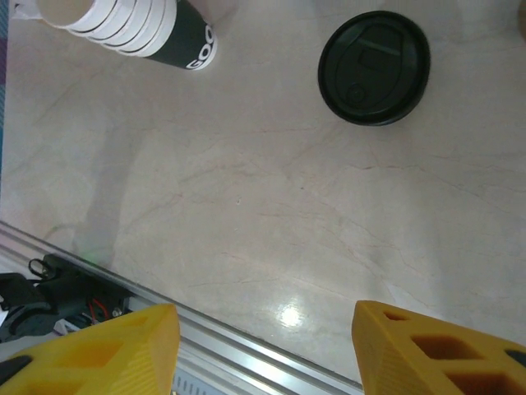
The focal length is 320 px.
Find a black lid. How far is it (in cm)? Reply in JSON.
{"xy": [375, 63], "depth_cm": 25.2}
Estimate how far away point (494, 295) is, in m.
0.300
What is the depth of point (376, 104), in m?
0.259
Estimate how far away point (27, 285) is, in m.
0.442
